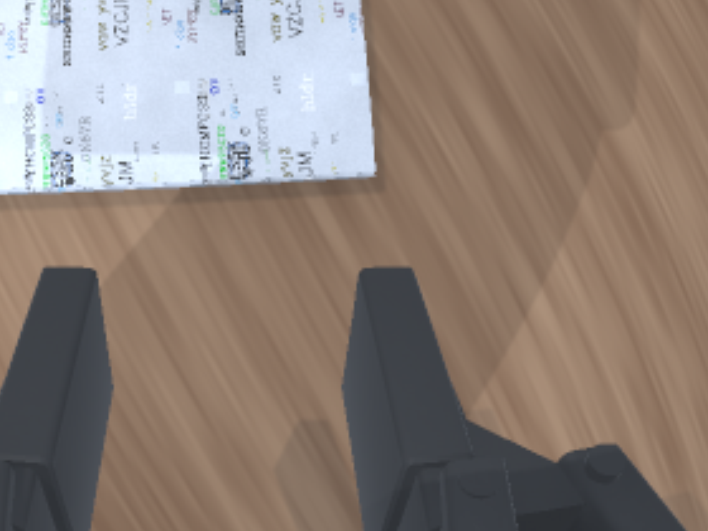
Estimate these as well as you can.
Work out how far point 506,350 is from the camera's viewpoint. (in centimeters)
From where the picture was taken, point 506,350 is about 22 cm away.
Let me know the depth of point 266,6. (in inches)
The range from the camera to point 266,6 is 7 in.
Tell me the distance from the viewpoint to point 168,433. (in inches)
From the lens, point 168,433 is about 8 in away.
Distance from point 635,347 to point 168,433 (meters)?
From point 168,433 to point 635,347 it is 0.16 m.
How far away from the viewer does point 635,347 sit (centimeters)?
In this image, the depth of point 635,347 is roughly 23 cm.
